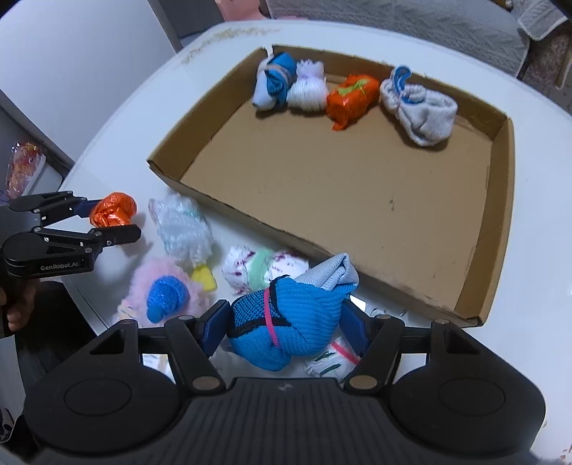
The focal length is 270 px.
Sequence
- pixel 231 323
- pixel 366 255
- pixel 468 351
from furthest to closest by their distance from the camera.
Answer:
1. pixel 366 255
2. pixel 231 323
3. pixel 468 351

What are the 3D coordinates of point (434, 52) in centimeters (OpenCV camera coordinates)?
(21.7, -28.0, 26.3)

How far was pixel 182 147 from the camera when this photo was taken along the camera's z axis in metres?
0.235

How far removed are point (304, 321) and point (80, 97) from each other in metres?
1.238

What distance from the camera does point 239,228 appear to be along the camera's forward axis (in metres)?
0.216

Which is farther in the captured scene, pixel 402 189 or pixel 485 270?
pixel 402 189

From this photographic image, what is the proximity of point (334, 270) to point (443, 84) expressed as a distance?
21.6 centimetres

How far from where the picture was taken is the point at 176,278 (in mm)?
172

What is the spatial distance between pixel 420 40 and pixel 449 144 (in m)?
0.240

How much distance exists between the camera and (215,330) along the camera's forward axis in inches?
4.13

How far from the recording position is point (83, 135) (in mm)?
817

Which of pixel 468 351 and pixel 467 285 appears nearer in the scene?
pixel 468 351

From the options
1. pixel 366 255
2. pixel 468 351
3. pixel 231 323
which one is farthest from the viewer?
pixel 366 255

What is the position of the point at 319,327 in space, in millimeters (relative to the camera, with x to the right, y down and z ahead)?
(16, 38, 116)

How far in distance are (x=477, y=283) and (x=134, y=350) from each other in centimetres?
18.4

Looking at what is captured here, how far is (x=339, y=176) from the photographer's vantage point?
0.212 m

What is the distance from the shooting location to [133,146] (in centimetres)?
29.8

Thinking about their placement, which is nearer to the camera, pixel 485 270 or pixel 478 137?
pixel 485 270

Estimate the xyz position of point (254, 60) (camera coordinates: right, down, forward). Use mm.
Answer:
(-36, -211, 250)

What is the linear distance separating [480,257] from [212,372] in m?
0.182

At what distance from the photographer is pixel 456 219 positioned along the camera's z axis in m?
0.178

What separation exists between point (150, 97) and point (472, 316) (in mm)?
479

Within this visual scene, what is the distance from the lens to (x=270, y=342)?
0.381 feet
